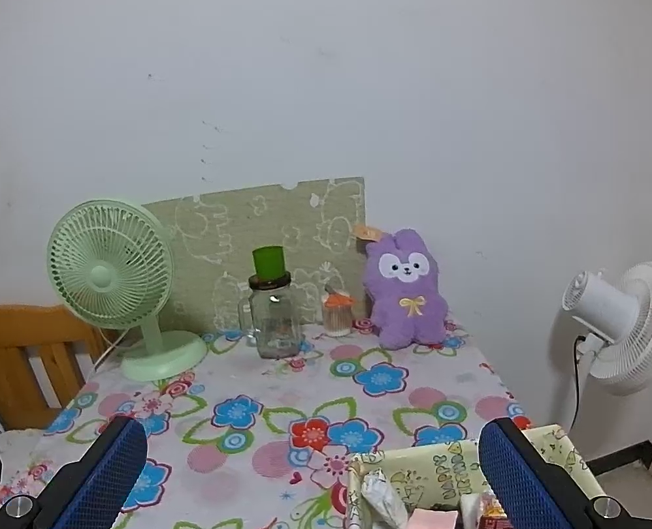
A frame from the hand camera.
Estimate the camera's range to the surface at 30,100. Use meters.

0.656 m, roughly.

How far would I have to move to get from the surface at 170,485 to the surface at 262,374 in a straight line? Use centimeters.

~26.5 cm

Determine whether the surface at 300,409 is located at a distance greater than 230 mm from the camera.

Yes.

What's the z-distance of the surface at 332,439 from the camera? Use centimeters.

Looks like 46.6 cm.

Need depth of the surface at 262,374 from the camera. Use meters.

The camera is 0.635 m from the surface at 262,374.

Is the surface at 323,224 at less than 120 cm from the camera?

Yes.

